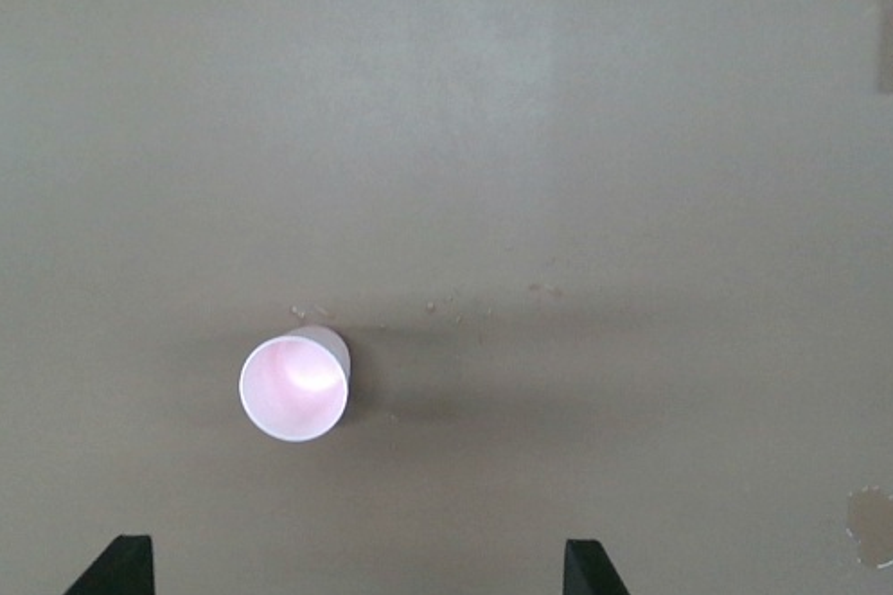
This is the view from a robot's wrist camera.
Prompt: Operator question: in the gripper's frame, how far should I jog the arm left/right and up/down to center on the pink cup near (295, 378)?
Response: 7.8 cm to the left and 4.1 cm down

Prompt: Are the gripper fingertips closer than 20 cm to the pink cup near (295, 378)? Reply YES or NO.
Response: NO

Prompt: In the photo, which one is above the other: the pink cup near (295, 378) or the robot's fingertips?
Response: the pink cup near (295, 378)

